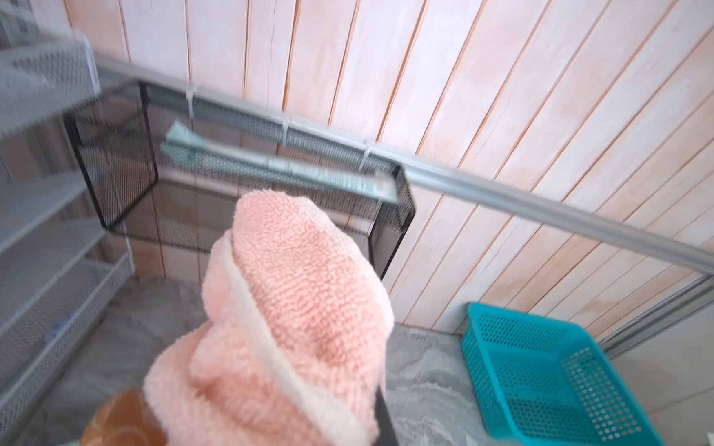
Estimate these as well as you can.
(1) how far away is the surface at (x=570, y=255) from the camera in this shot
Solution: ~0.564m
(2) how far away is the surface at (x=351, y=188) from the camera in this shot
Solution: ~0.314m
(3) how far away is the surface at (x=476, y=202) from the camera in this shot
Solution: ~0.451m
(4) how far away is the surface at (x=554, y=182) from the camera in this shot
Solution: ~0.467m
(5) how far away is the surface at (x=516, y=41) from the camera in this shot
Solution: ~0.352m
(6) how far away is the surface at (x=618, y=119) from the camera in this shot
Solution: ~0.409m
